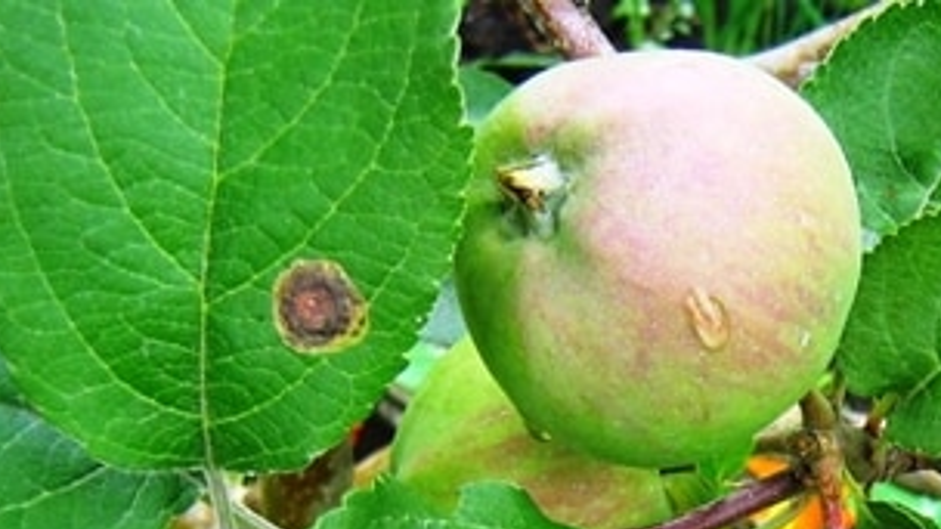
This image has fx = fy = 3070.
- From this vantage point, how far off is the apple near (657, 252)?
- about 422 mm
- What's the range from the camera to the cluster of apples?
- about 429 mm
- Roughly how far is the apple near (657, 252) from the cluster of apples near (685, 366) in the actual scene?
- about 17 mm
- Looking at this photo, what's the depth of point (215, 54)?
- about 424 mm
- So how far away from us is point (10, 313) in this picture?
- about 449 mm
